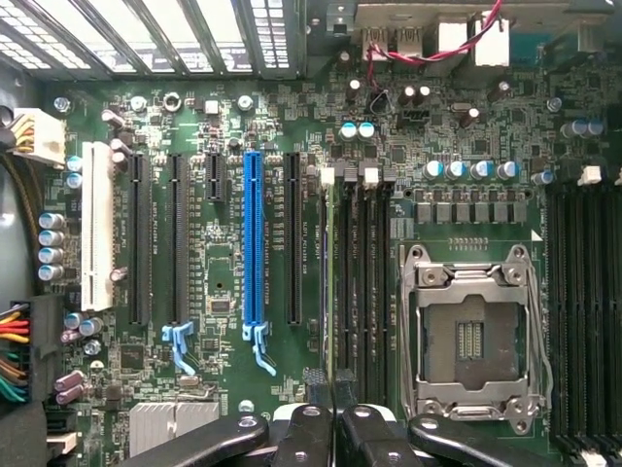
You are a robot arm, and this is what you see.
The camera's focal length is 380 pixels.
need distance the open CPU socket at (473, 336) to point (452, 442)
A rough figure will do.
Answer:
5 inches
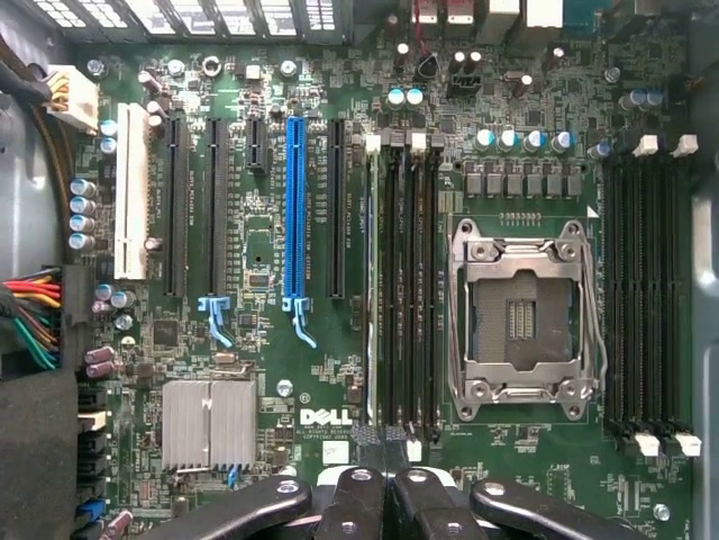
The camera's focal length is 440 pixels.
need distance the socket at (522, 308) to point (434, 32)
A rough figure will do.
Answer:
6 inches
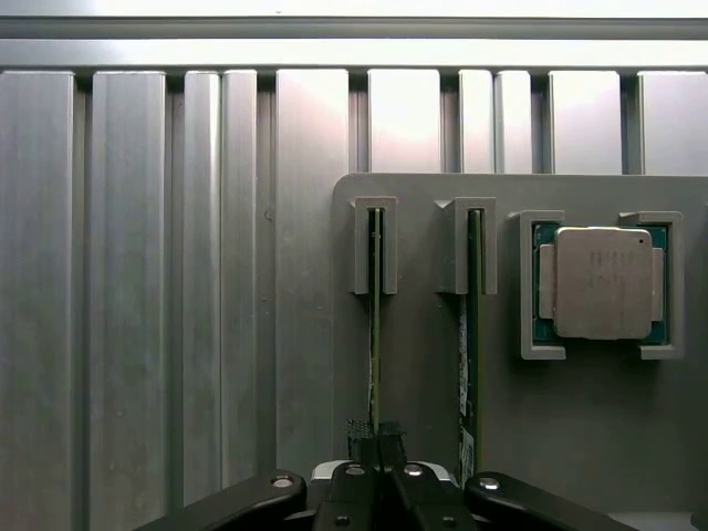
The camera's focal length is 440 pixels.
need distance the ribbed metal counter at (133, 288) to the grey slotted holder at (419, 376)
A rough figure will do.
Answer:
5 inches
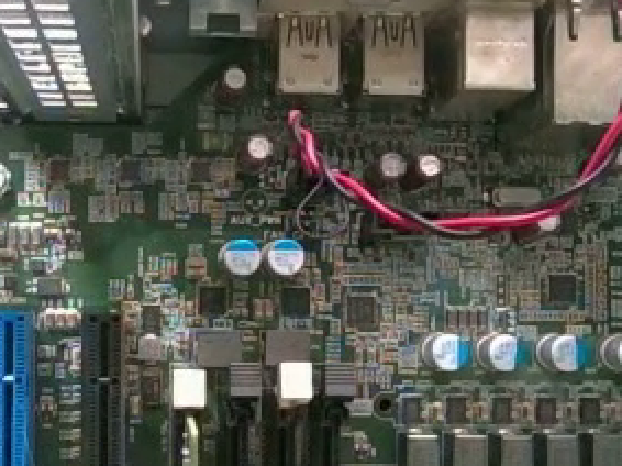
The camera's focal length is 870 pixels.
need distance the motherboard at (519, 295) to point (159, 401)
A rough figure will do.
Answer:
3 inches
